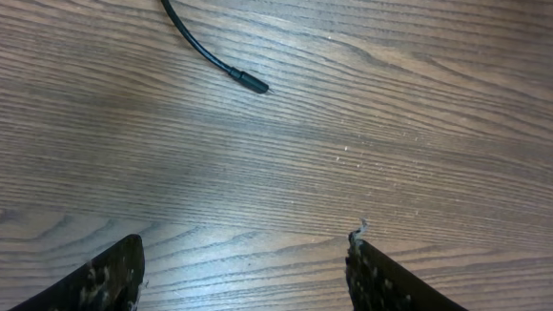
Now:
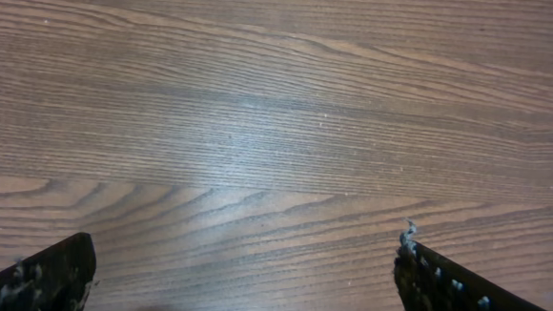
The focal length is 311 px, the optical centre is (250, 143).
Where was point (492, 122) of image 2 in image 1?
[540, 165]
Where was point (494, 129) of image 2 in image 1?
[539, 172]
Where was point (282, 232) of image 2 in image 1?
[270, 271]
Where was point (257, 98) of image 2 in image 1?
[265, 123]
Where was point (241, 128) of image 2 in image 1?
[240, 159]
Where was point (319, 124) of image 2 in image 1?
[336, 158]
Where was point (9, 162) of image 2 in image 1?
out of view
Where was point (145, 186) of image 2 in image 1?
[120, 221]
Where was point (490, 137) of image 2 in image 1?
[530, 182]
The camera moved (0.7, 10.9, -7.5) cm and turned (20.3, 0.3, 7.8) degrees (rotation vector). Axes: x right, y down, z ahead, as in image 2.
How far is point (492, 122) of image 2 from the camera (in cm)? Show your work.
Match in image 1: (540, 165)
Lens distortion: small
Corrected for the turn = (540, 165) rotated by (-20.3, -0.3, -7.8) degrees = (565, 239)
Parallax in y = 239 - 122 = 117 px
Pixels from centre = 239 - 143 = 96 px
Depth = (focal length * move down - pixels from centre * move ahead) / parallax = (311 * 10.9 - 96 * (-7.5)) / 117 = (3389.9 - (-720)) / 117 = 4109.9 / 117 = 35.1 cm
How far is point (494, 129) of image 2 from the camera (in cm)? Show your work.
Match in image 1: (539, 172)
Lens distortion: small
Corrected for the turn = (539, 172) rotated by (-20.3, -0.3, -7.8) degrees = (567, 246)
Parallax in y = 246 - 129 = 117 px
Pixels from centre = 246 - 143 = 103 px
Depth = (focal length * move down - pixels from centre * move ahead) / parallax = (311 * 10.9 - 103 * (-7.5)) / 117 = (3389.9 - (-772.5)) / 117 = 4162.4 / 117 = 35.6 cm
